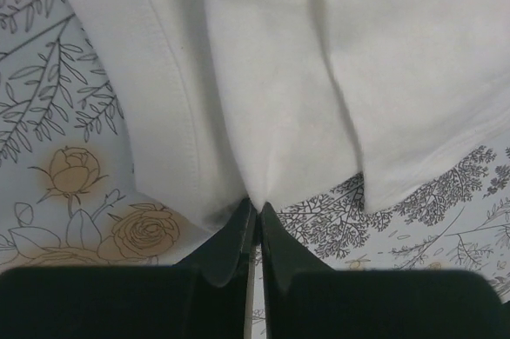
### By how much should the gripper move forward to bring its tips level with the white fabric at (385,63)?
The white fabric at (385,63) lies ahead of the gripper tips, along the gripper axis, by 2.9 cm.

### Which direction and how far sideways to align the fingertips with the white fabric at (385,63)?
Relative to the jaws, the side-to-side position of the white fabric at (385,63) is 4.8 cm right.

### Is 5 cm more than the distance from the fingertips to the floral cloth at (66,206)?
no

